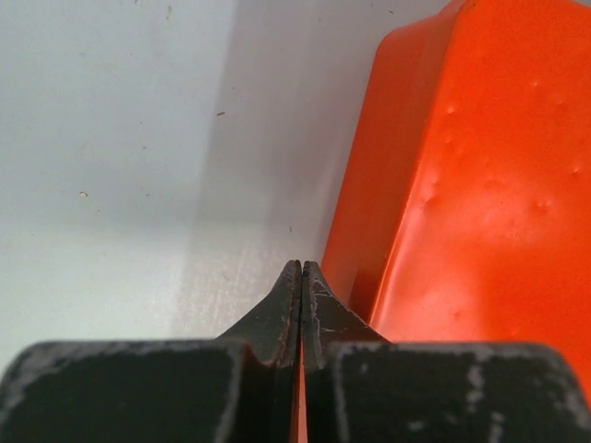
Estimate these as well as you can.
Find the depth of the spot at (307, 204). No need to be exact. Estimated at 17 cm.
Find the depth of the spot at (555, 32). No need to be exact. Estimated at 11 cm.
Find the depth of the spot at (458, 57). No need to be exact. Estimated at 10 cm.
